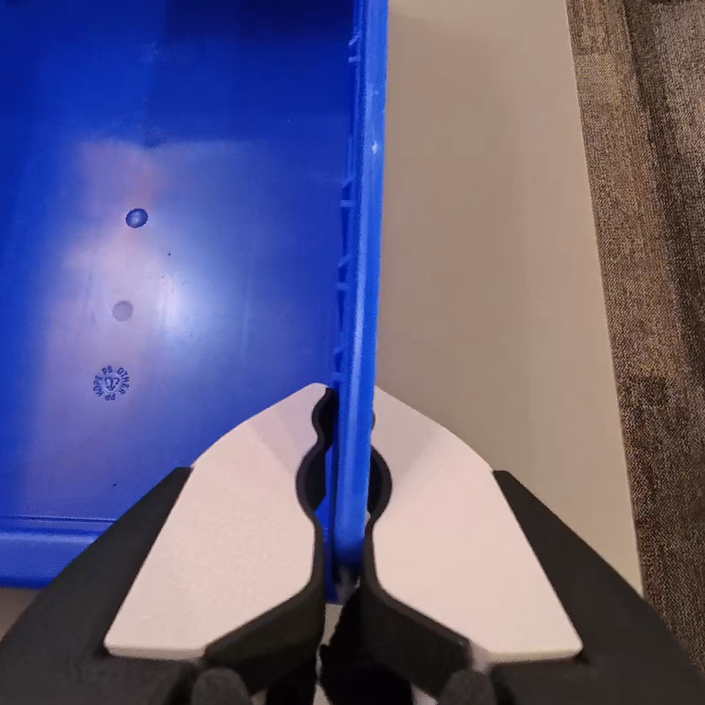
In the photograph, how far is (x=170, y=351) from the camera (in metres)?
0.199

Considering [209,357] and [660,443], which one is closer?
[209,357]

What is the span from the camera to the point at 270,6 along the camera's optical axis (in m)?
0.267

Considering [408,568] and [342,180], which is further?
[342,180]

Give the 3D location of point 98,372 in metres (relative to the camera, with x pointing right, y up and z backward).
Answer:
(-0.104, -0.010, -0.197)

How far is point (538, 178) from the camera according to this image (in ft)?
0.741

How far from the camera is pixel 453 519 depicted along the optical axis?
0.081m

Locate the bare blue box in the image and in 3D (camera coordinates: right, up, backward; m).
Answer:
(83, 195), at (-0.122, 0.069, -0.230)

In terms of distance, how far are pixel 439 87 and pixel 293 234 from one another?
0.101m

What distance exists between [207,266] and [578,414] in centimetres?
16.3

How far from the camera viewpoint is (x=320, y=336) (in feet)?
0.654

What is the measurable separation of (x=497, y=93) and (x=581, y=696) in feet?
0.821

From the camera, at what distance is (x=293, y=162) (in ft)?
0.760

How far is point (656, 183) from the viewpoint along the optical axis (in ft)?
4.568

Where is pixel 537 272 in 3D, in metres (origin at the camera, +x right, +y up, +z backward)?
(0.076, 0.031, -0.209)

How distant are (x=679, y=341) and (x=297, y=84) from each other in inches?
50.38

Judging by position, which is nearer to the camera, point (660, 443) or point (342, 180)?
point (342, 180)

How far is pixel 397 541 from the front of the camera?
0.076m
